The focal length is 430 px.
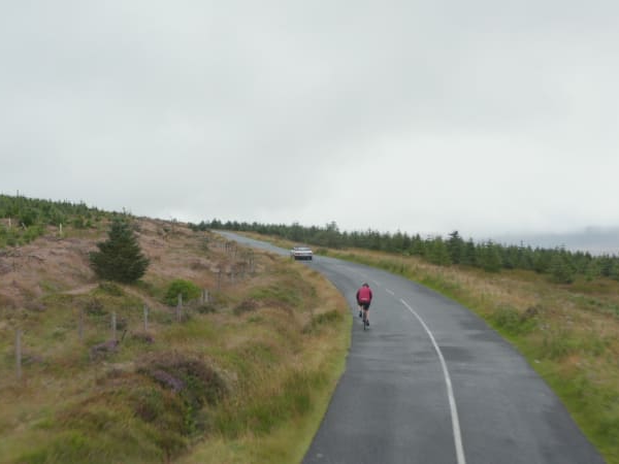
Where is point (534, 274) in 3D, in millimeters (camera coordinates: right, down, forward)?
(30943, 5979, 62850)

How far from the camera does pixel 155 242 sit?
38128 millimetres

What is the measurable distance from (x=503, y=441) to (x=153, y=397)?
6.91m

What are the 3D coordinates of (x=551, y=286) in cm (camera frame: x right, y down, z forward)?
(2802, 637, 5319)

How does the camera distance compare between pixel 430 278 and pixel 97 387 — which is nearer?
pixel 97 387

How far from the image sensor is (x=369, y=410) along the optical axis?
988cm

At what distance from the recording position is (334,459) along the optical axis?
302 inches

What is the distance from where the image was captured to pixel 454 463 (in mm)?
7679

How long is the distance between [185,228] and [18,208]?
28317 millimetres

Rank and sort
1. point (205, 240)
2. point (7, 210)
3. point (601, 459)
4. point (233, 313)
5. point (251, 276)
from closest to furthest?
point (601, 459) < point (233, 313) < point (251, 276) < point (7, 210) < point (205, 240)

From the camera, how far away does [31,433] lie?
670 centimetres

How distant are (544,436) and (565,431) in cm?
67

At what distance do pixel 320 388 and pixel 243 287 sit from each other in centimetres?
1484

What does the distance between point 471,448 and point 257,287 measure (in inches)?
671

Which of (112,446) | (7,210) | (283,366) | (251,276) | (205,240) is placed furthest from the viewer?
(205,240)

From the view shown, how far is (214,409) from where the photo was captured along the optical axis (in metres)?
9.18

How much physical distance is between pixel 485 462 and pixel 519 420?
7.85ft

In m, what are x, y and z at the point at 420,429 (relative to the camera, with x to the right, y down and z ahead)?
(2.22, 4.02, 9.00)

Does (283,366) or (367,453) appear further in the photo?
(283,366)

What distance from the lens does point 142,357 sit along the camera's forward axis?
10.7m

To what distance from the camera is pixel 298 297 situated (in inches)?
951

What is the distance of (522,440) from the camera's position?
8696 mm

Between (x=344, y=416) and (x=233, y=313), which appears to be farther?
(x=233, y=313)
